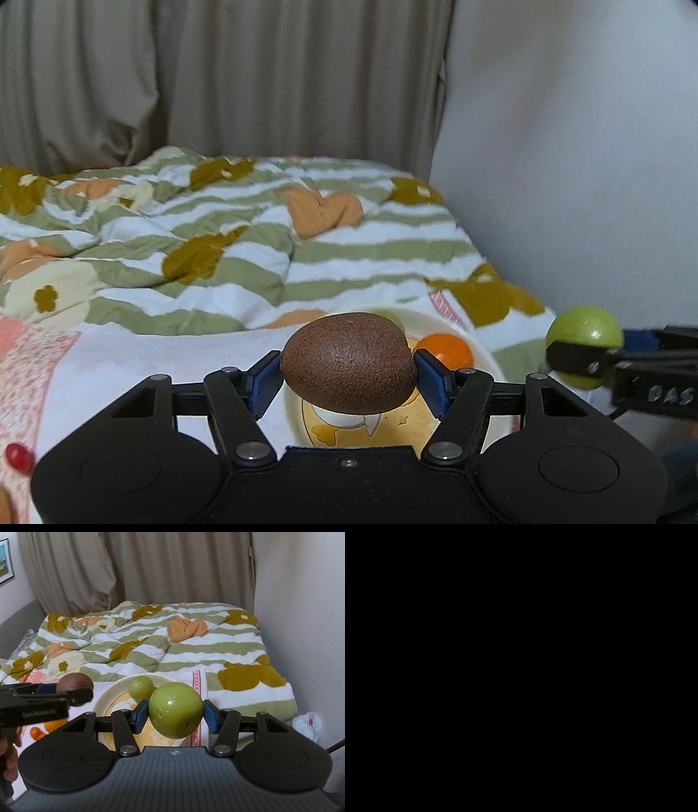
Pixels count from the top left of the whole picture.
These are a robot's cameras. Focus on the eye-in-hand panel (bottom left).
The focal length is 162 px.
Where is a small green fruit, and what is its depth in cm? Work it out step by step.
Pixel: (141, 688)
Edges: (129, 695), (153, 682)
Apparent size = sqrt((153 - 129)^2 + (695 - 682)^2) = 27 px
True size: about 5.4 cm
Depth = focal length * true size / apparent size = 162 * 5.4 / 27 = 32.4 cm
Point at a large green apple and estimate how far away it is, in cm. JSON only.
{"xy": [176, 709], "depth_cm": 11.7}
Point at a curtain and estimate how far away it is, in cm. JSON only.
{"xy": [140, 568], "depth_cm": 114.8}
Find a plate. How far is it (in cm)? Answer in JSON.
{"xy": [103, 698], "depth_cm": 31.4}
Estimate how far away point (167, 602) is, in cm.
135.4
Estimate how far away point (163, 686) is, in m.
0.135
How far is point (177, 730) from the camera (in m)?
0.119
